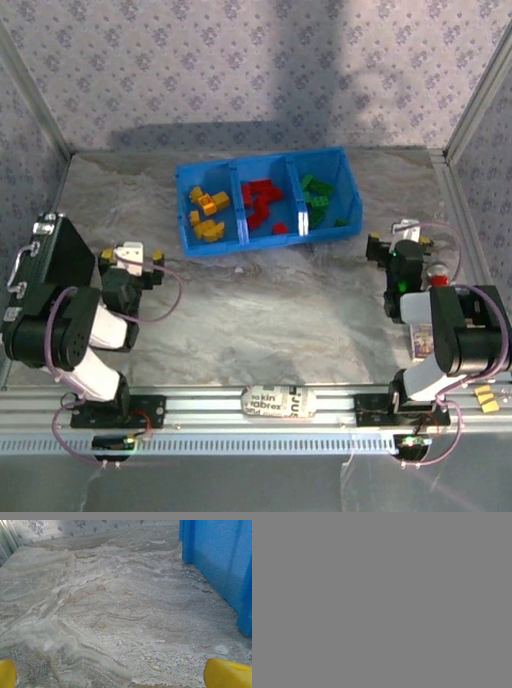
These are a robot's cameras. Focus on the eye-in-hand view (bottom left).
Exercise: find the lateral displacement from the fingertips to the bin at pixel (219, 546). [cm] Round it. right 11cm
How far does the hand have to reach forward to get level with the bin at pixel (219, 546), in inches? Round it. about 5in
